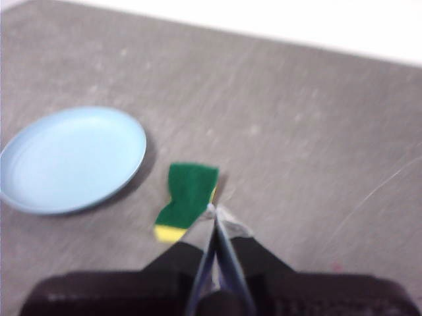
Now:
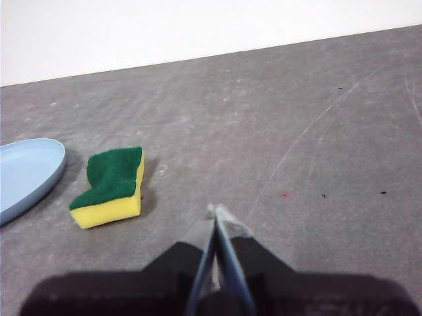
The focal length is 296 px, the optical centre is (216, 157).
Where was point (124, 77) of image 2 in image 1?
[196, 39]
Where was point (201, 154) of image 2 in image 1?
[267, 185]
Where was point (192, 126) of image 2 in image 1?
[261, 143]
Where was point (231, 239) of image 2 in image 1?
on the gripper
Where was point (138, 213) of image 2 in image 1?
hidden
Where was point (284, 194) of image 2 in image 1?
[338, 265]
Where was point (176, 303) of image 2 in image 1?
on the gripper
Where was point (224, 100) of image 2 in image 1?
[296, 118]
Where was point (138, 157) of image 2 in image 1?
[215, 179]
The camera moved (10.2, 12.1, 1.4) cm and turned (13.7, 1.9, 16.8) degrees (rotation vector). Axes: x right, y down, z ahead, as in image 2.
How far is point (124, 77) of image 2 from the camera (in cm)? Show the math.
Same point in image 1: (196, 39)
Lens distortion: small
With the camera's turn undone = (196, 39) rotated by (-13.7, -1.9, -16.8) degrees = (166, 125)
Shift in y = 125 − 77 = 48 px
Pixels from centre = 125 − 157 = -32 px
Depth = (focal length × move down − pixels from centre × move ahead) / shift = (296 × 12.1 − (-32) × 1.4) / 48 = (3581.6 − (-44.8)) / 48 = 3626.4 / 48 = 75.5 cm
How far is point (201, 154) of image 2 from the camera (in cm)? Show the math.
Same point in image 1: (267, 185)
Lens distortion: small
With the camera's turn undone = (267, 185) rotated by (-13.7, -1.9, -16.8) degrees = (276, 242)
Shift in y = 242 − 154 = 88 px
Pixels from centre = 242 − 157 = 85 px
Depth = (focal length × move down − pixels from centre × move ahead) / shift = (296 × 12.1 − 85 × 1.4) / 88 = (3581.6 − 119) / 88 = 3462.6 / 88 = 39.3 cm
